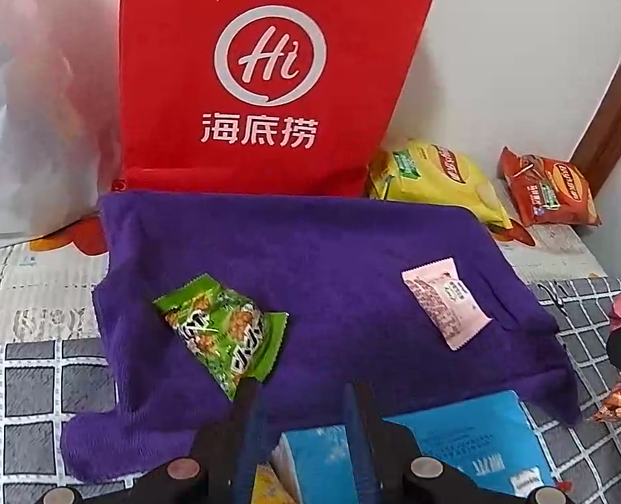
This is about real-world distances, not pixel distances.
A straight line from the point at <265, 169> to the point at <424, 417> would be 24.2 centimeters long.
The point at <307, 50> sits 28.8 centimeters from the camera.
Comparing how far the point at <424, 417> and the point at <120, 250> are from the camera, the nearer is the point at <424, 417>.
